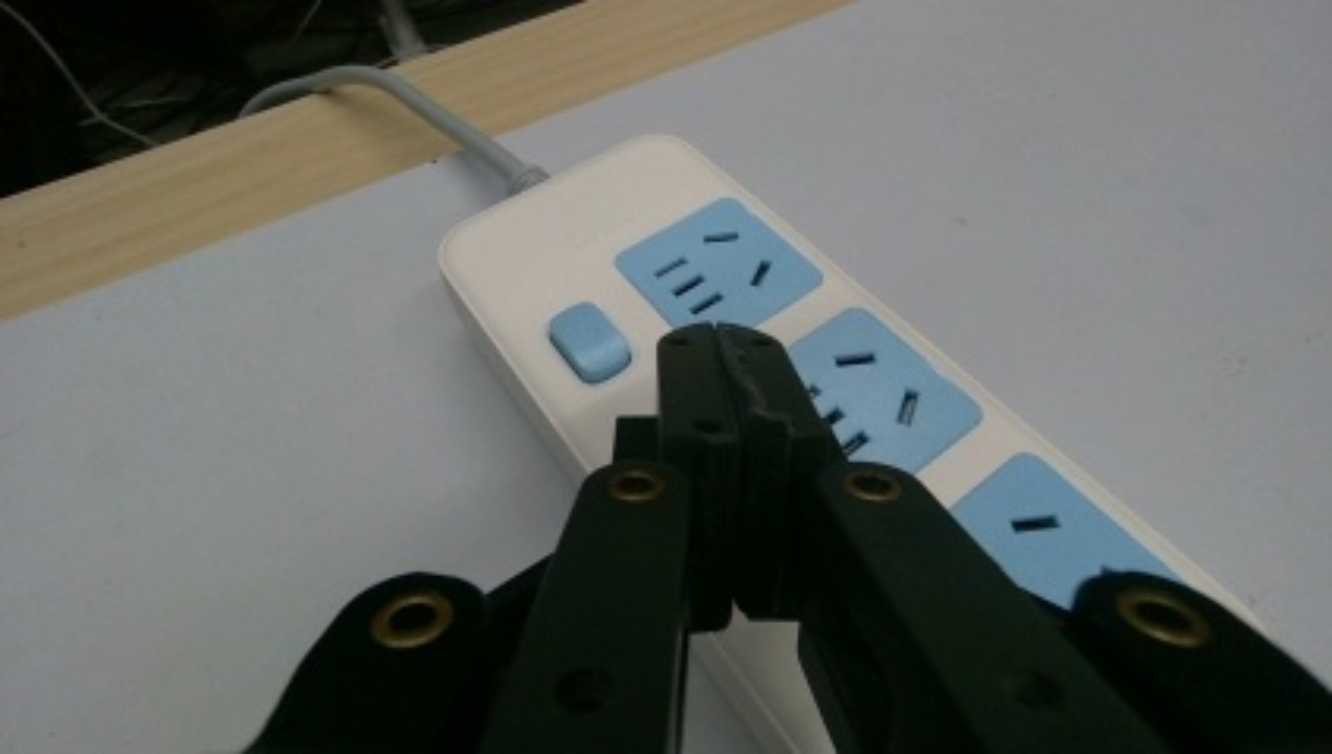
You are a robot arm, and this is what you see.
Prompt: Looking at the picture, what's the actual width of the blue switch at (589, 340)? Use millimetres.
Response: Roughly 12 millimetres.

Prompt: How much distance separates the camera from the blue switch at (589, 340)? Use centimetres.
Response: Roughly 13.6 centimetres.

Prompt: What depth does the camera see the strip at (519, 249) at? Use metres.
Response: Roughly 0.154 metres.

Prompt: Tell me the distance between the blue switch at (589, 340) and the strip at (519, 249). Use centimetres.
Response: Roughly 3.3 centimetres.

